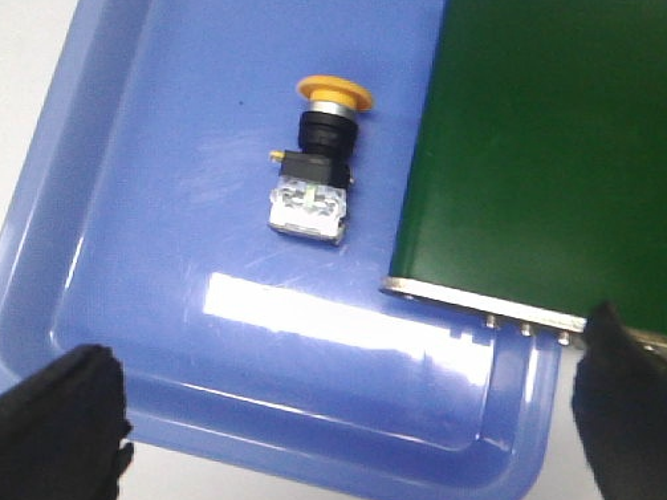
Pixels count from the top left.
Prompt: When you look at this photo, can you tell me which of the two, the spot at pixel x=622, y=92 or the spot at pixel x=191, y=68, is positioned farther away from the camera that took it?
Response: The spot at pixel x=191, y=68.

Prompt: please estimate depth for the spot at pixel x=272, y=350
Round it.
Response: 32 cm.

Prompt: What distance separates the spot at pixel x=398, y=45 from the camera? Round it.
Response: 34 cm.

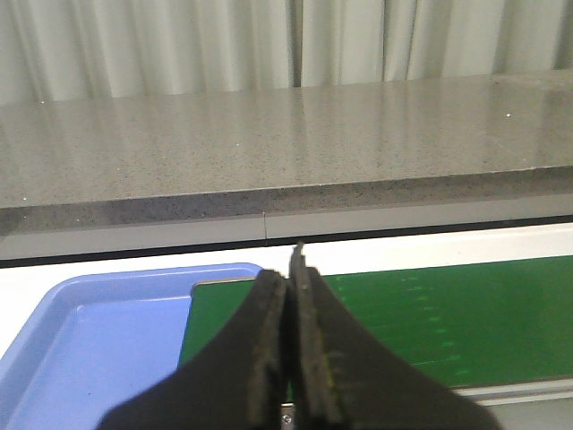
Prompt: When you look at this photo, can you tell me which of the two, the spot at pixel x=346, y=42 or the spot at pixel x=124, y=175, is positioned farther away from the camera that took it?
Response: The spot at pixel x=346, y=42.

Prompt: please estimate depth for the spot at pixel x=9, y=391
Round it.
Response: 41 cm.

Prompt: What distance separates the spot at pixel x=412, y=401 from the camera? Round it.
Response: 6 cm.

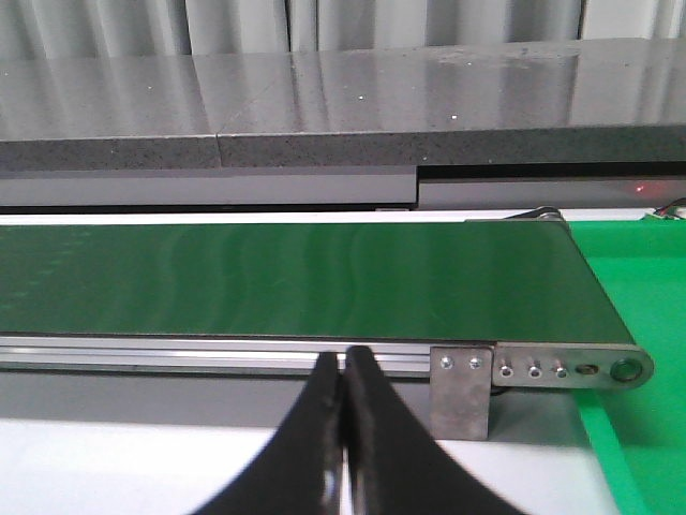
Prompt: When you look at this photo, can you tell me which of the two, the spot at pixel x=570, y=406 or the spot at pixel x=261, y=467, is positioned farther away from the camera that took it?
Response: The spot at pixel x=570, y=406.

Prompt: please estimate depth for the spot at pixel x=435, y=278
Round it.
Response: 35 cm.

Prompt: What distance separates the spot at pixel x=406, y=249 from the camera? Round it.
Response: 39 cm.

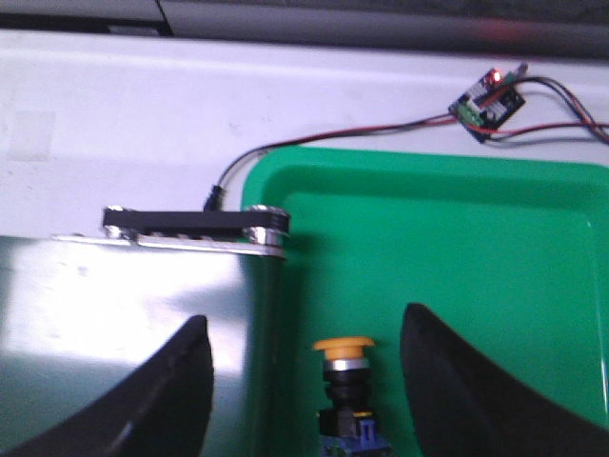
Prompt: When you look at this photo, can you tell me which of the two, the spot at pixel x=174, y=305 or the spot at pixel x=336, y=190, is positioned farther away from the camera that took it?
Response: The spot at pixel x=336, y=190.

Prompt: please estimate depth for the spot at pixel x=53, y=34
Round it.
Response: 37 cm.

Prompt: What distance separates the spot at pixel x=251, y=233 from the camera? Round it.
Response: 26 cm.

